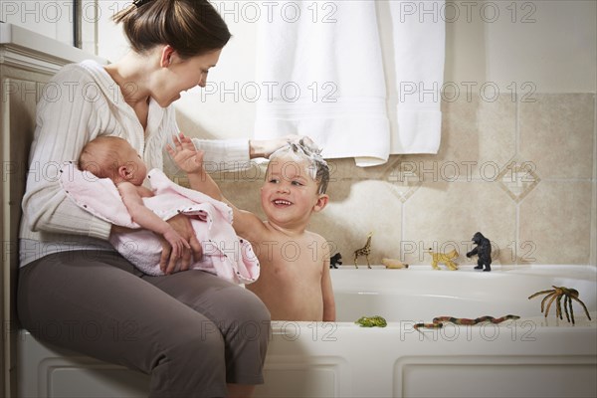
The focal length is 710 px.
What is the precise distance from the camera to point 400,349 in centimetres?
134

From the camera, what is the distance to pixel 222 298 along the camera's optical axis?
1283 mm

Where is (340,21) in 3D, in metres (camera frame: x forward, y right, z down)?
(2.05, 0.12, -0.52)

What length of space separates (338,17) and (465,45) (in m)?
0.41

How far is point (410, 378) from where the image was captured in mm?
1353

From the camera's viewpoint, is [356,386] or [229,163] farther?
[229,163]

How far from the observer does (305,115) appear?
208 cm

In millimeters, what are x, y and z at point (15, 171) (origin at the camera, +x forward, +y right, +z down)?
(1381, -554, -54)

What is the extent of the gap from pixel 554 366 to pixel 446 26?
118 centimetres

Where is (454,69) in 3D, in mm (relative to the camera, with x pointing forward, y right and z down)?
(2170, 479, -400)

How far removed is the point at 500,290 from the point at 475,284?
0.07m

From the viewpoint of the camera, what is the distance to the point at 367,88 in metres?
2.05

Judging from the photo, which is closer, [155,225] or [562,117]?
[155,225]

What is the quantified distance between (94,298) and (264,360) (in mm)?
323

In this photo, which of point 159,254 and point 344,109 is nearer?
point 159,254

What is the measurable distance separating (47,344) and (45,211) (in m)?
0.26

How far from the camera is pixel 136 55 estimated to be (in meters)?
1.53

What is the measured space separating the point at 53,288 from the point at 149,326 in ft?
0.74

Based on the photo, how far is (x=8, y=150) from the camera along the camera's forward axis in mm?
1351

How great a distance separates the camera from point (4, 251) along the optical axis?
1349mm

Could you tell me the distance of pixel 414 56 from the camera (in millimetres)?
2084
